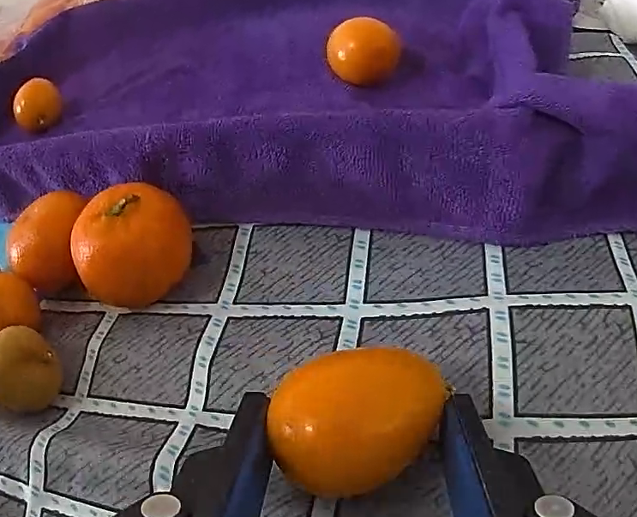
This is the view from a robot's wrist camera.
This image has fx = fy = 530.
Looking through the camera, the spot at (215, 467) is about 3.5 inches away.
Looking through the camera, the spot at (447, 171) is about 6.2 inches away.
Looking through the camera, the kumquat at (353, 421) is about 4.0 inches away.
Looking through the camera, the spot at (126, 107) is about 10.7 inches away.
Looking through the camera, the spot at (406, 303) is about 6.0 inches away.
